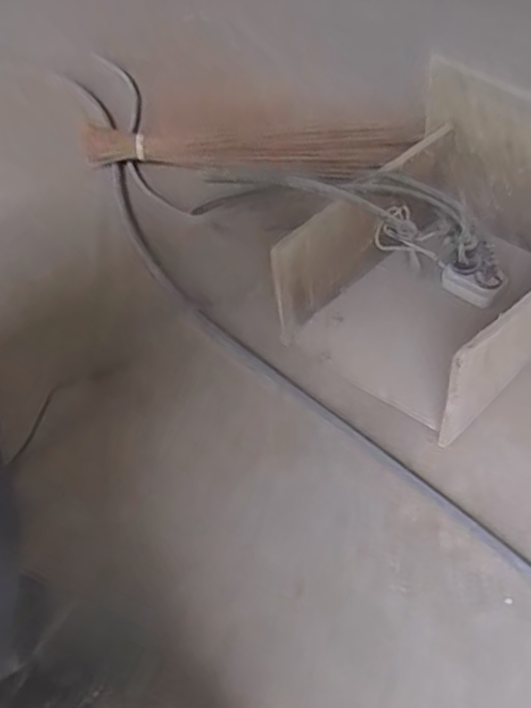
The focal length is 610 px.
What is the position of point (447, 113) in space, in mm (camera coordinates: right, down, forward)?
(242, -305, 849)

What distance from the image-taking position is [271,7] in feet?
4.871

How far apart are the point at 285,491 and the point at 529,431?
30.6 cm

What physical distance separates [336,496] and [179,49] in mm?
1353

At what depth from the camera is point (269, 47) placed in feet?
4.802

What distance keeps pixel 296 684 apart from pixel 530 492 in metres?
0.326

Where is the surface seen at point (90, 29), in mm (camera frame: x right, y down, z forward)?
(-424, -793, 1831)

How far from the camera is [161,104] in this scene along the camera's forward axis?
5.611ft

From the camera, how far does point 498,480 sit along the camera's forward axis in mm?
639

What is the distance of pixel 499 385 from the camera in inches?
26.63

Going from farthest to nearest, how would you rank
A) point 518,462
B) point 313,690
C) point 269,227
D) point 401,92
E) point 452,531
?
point 401,92
point 269,227
point 518,462
point 452,531
point 313,690

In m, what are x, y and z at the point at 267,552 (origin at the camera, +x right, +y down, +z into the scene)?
(0.001, 0.204, 0.606)

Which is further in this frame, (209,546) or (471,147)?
(471,147)

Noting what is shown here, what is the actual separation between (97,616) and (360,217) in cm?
53.5

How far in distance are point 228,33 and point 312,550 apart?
1.292 metres

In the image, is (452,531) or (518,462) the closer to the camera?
(452,531)

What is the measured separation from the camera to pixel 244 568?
1.951 feet

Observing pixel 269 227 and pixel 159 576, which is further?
pixel 269 227

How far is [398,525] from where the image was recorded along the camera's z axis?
60.4 centimetres

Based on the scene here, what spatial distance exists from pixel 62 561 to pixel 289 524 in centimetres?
22.9

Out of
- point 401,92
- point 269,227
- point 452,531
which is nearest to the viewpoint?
point 452,531

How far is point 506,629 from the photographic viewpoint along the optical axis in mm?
517

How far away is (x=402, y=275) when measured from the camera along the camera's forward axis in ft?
2.791
